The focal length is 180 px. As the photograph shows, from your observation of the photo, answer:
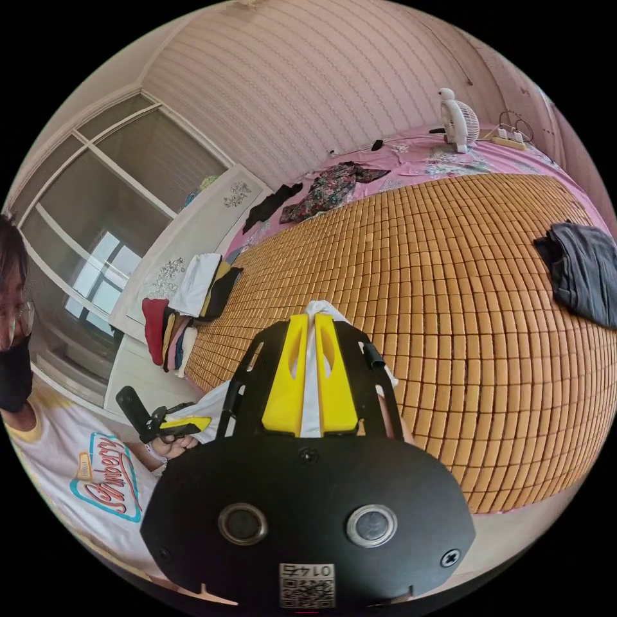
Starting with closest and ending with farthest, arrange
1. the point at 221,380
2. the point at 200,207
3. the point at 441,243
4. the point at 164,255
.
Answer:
the point at 441,243 → the point at 221,380 → the point at 164,255 → the point at 200,207

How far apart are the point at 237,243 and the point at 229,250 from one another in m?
0.085

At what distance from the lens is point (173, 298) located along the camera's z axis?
758mm

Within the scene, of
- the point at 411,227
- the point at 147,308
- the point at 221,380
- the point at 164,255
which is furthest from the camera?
the point at 164,255

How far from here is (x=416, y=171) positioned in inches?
20.29

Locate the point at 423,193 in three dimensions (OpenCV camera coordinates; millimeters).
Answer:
(377, -390, 435)

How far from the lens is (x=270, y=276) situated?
705 mm

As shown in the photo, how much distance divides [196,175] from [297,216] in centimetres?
161.7

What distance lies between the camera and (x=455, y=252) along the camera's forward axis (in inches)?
11.77

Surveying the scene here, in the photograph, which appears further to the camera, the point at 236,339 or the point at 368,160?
the point at 368,160

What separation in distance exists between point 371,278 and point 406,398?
0.903 ft

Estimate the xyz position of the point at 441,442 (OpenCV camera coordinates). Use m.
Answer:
(0.194, 0.186, 0.177)

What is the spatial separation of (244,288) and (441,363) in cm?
78.3

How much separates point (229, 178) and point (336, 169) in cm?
121.1

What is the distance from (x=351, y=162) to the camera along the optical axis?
0.867 metres

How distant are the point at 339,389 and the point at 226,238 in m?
1.620

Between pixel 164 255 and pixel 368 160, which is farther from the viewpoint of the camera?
pixel 164 255

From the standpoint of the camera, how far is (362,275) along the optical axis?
437mm

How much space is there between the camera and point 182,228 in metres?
1.126

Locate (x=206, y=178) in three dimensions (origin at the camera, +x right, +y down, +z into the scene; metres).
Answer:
(-1.023, -1.376, 1.364)

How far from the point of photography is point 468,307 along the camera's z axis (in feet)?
0.789

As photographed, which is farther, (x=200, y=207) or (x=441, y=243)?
(x=200, y=207)

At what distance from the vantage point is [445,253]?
31.5cm
